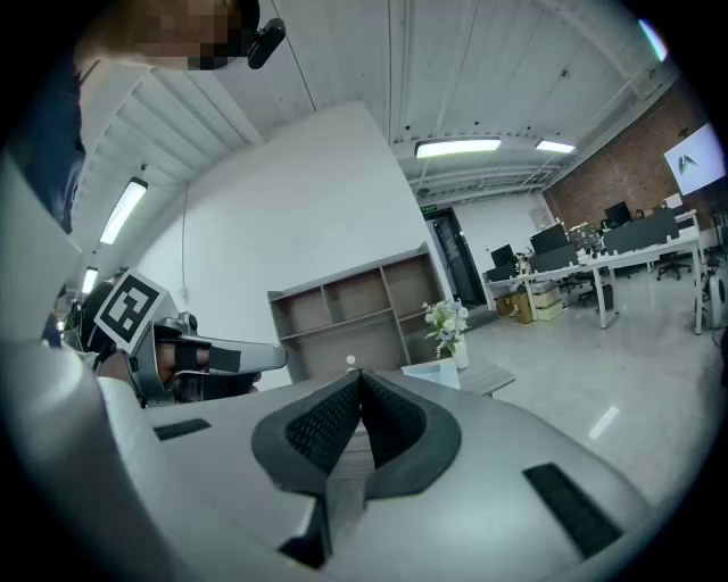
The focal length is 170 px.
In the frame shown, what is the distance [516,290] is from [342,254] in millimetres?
3381

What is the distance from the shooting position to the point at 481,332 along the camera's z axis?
106.29 inches

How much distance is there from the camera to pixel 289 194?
1.058m

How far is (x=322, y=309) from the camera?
97.6 centimetres

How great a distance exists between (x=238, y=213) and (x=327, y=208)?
74.2cm

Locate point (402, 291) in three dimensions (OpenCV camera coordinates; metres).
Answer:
(0.207, 0.021, 0.941)

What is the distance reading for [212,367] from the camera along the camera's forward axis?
11.8 cm

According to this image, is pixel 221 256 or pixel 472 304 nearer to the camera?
pixel 221 256

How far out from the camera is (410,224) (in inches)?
38.11

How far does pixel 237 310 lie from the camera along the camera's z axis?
3.353ft

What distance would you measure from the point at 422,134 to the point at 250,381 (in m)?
2.733

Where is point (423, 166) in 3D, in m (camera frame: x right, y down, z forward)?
(0.888, -1.829, 2.205)

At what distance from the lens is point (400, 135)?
1696 mm

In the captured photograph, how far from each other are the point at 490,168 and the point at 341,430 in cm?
402.2

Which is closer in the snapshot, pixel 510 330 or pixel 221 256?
pixel 221 256

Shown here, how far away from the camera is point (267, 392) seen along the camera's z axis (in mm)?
71

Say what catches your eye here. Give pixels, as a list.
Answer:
- brick wall [637, 159]

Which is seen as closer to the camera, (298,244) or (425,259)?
(425,259)
